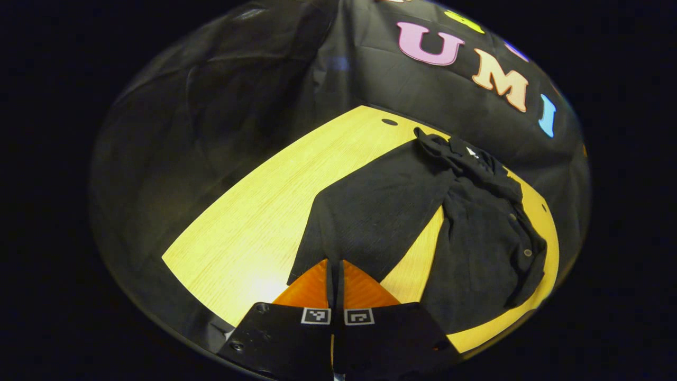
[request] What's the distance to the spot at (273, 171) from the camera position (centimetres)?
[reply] 23.9
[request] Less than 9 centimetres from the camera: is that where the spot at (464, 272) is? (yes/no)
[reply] no
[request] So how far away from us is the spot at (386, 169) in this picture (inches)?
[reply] 10.1
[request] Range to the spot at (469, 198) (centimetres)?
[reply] 22.5
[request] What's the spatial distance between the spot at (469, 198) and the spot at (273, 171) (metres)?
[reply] 0.329
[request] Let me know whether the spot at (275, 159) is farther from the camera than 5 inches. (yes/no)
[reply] yes
